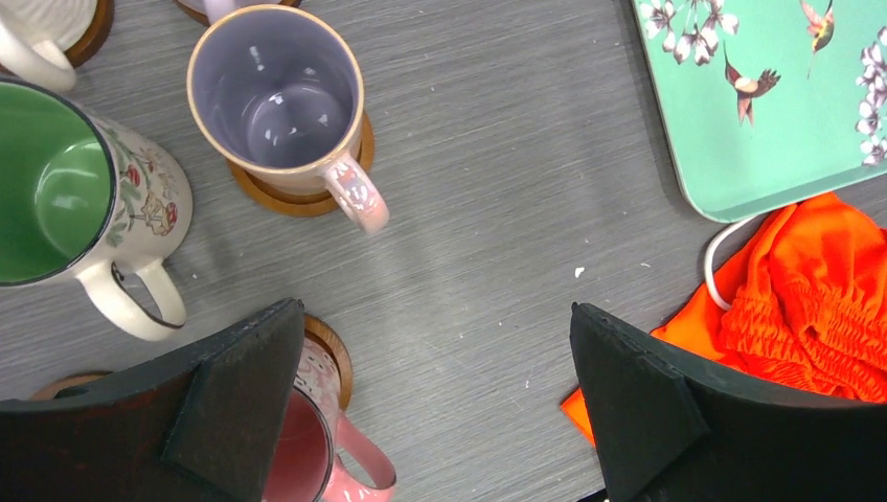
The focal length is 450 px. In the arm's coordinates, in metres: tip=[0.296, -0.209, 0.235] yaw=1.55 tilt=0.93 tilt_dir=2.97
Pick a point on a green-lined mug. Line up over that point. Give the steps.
Green-lined mug: at (121, 237)
Where the gripper would land: (386, 288)
Gap right in the image ~ -0.150 m
Gap up in the image ~ 0.031 m
Image right, in the arm's axes = (cos(yaw), sin(yaw)) = (cos(1.55), sin(1.55)) = (0.021, 1.000)
Image up, in the arm's axes = (-sin(yaw), cos(yaw)) = (-1.000, 0.021)
Move = gap right * image right + gap up * image up = -0.150 * (0.021, 1.000) + 0.031 * (-1.000, 0.021) = (-0.034, -0.149) m
Target = tip + move = (0.296, -0.209) + (-0.034, -0.149) = (0.262, -0.358) m
Distance to move = sqrt((-0.034)**2 + (-0.149)**2) = 0.153 m
Lined up already (within 0.02 m)? 0.153 >= 0.02, so no
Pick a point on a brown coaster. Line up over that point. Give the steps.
Brown coaster: at (321, 335)
Where the gripper would land: (386, 288)
Gap right in the image ~ -0.050 m
Gap up in the image ~ -0.035 m
Image right, in the arm's axes = (cos(yaw), sin(yaw)) = (cos(1.55), sin(1.55)) = (0.021, 1.000)
Image up, in the arm's axes = (-sin(yaw), cos(yaw)) = (-1.000, 0.021)
Move = gap right * image right + gap up * image up = -0.050 * (0.021, 1.000) + (-0.035) * (-1.000, 0.021) = (0.034, -0.051) m
Target = tip + move = (0.296, -0.209) + (0.034, -0.051) = (0.330, -0.260) m
Distance to move = sqrt(0.034**2 + (-0.051)**2) = 0.061 m
Lined up already (within 0.02 m)? 0.061 >= 0.02, so no
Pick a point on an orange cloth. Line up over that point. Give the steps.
Orange cloth: at (799, 335)
Where the gripper would land: (386, 288)
Gap right in the image ~ 0.325 m
Gap up in the image ~ -0.037 m
Image right, in the arm's axes = (cos(yaw), sin(yaw)) = (cos(1.55), sin(1.55)) = (0.021, 1.000)
Image up, in the arm's axes = (-sin(yaw), cos(yaw)) = (-1.000, 0.021)
Move = gap right * image right + gap up * image up = 0.325 * (0.021, 1.000) + (-0.037) * (-1.000, 0.021) = (0.044, 0.324) m
Target = tip + move = (0.296, -0.209) + (0.044, 0.324) = (0.340, 0.115) m
Distance to move = sqrt(0.044**2 + 0.324**2) = 0.327 m
Lined up already (within 0.02 m)? 0.327 >= 0.02, so no
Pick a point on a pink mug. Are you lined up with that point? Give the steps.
Pink mug: at (309, 478)
Where the gripper would land: (386, 288)
Gap right in the image ~ -0.048 m
Gap up in the image ~ -0.093 m
Image right, in the arm's axes = (cos(yaw), sin(yaw)) = (cos(1.55), sin(1.55)) = (0.021, 1.000)
Image up, in the arm's axes = (-sin(yaw), cos(yaw)) = (-1.000, 0.021)
Move = gap right * image right + gap up * image up = -0.048 * (0.021, 1.000) + (-0.093) * (-1.000, 0.021) = (0.092, -0.050) m
Target = tip + move = (0.296, -0.209) + (0.092, -0.050) = (0.388, -0.259) m
Distance to move = sqrt(0.092**2 + (-0.050)**2) = 0.105 m
Lined up (within 0.02 m)? 0.105 >= 0.02, so no
